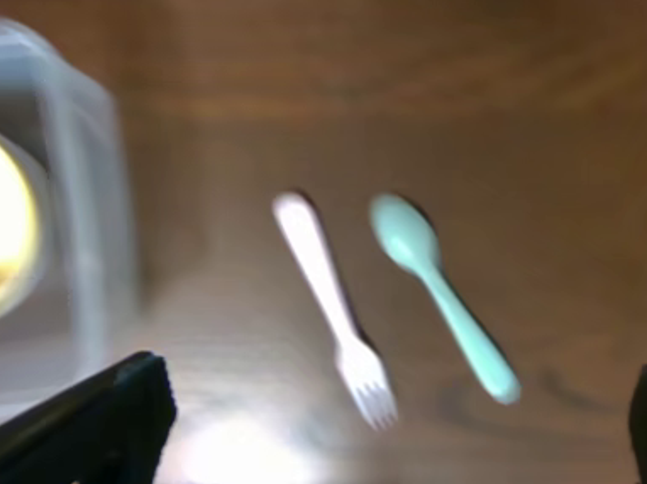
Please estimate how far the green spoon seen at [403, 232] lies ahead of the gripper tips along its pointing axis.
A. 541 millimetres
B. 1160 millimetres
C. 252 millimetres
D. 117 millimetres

C

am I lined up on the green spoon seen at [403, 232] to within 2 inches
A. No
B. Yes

A

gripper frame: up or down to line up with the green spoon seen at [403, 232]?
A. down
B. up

A

